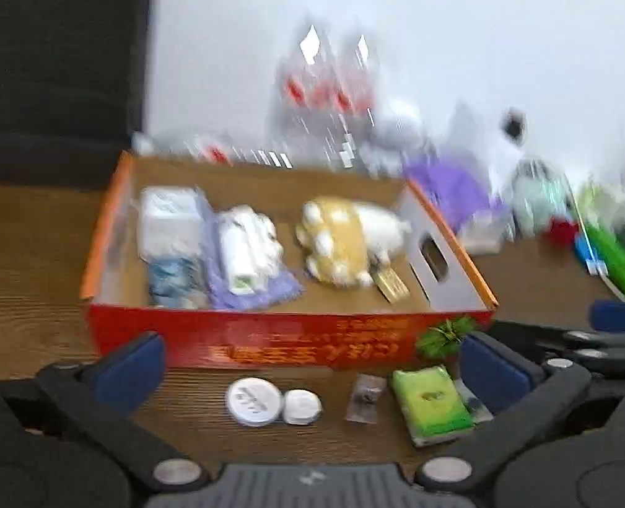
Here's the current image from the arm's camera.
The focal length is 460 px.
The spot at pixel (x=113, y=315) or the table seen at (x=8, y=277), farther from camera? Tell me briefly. The table seen at (x=8, y=277) is the more distant one.
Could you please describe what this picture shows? A gripper with dark blue pads is in front of an open red cardboard box holding soft toys and small packages on a brown wooden surface, with more small items in front and clear bottles and colourful things behind.
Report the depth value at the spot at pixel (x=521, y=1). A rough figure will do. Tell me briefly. 58 cm, roughly.
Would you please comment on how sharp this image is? The image is rather blurry, especially in the background.
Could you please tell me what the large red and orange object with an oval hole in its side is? An open cardboard box
